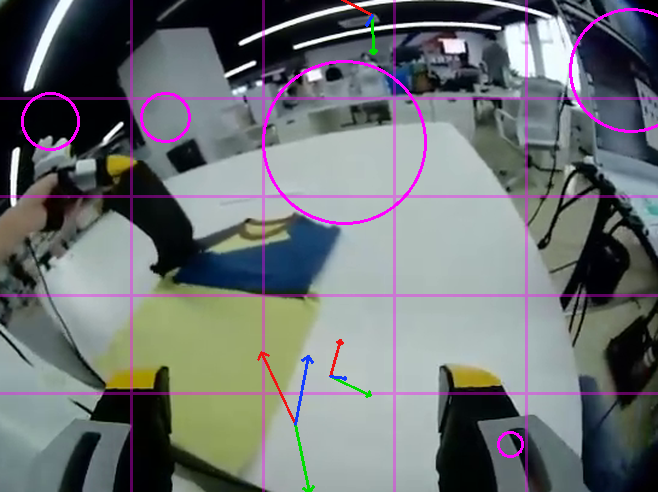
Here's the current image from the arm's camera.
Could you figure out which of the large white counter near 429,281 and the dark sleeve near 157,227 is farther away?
The dark sleeve.
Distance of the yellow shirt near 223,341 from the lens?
299 mm.
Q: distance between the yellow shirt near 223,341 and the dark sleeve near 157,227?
236 mm.
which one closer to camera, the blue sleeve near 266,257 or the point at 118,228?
The blue sleeve near 266,257.
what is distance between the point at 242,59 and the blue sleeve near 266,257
6833 mm.
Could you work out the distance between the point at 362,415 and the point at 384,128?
1040 mm.
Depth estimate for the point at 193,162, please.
2603 mm.
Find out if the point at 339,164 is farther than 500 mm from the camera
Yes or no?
Yes.
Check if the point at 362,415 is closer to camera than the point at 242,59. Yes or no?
Yes.
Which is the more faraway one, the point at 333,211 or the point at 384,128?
The point at 384,128.
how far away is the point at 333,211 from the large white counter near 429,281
256 mm.
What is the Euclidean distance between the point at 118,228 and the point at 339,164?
1105 mm.
